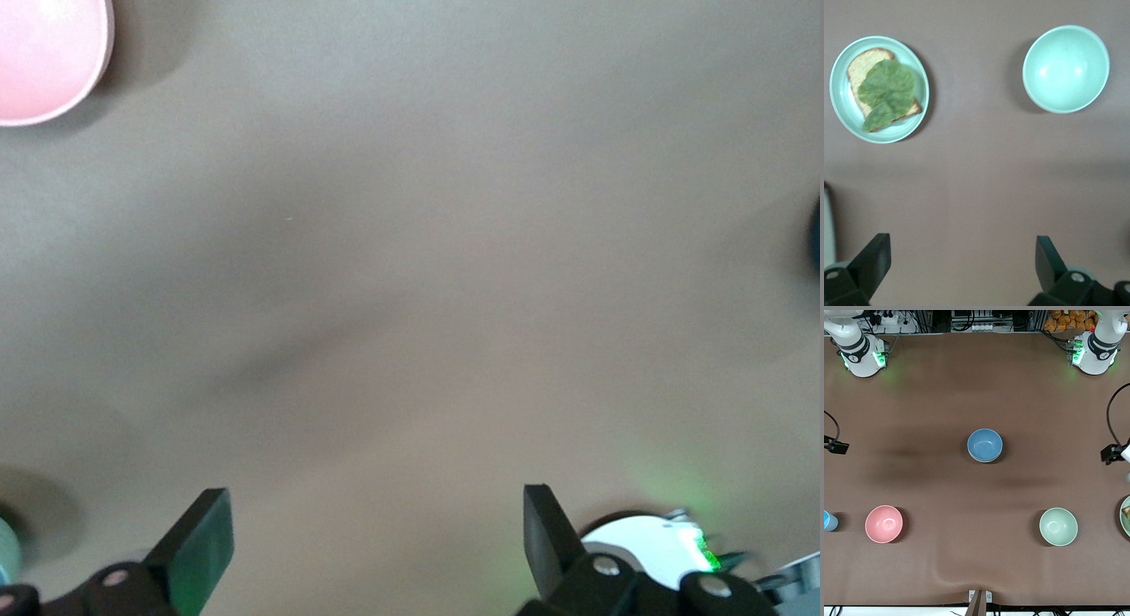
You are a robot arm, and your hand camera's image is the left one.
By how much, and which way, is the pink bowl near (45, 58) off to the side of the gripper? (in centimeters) left 21.3 cm
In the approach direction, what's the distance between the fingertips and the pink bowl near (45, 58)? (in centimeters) 16.3 cm
